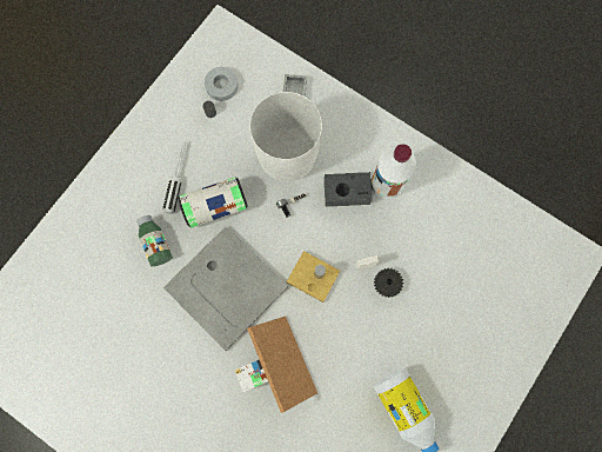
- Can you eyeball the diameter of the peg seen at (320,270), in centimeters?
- 2.0 centimeters
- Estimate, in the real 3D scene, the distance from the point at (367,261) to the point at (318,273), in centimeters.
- 9.5 centimeters
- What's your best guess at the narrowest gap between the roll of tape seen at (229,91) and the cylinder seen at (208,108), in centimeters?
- 1.8 centimeters
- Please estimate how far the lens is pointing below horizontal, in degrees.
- 77 deg
